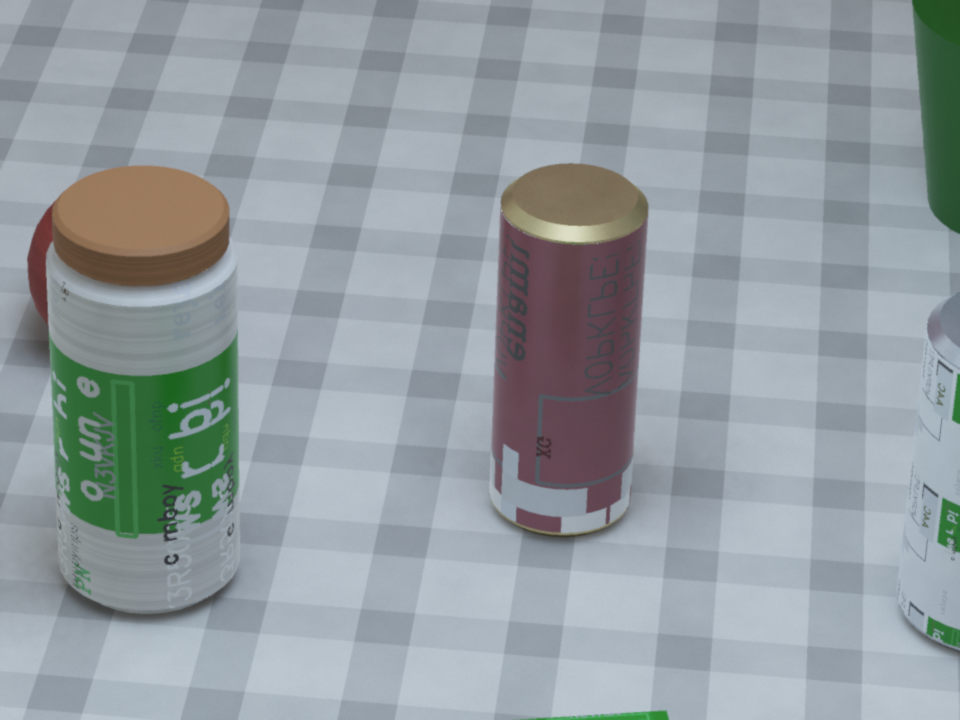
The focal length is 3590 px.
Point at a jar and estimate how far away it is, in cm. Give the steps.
Position in the image: (145, 388)
Edge pixels: (141, 165), (144, 613)
Size in pixels = √((144 - 141)² + (613 - 165)²) = 448 px
Actual size ≈ 16.1 cm
Depth = focal length · actual size / size in pixels = 3590 · 16.1 / 448 = 129.0 cm
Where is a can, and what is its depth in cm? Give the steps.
Position in the image: (567, 348)
Edge pixels: (559, 536), (576, 163)
Size in pixels = √((576 - 559)² + (536 - 163)²) = 373 px
Actual size ≈ 14.0 cm
Depth = focal length · actual size / size in pixels = 3590 · 14.0 / 373 = 134.7 cm
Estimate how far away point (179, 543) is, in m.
1.26
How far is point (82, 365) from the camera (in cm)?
122.8
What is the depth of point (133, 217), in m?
1.22
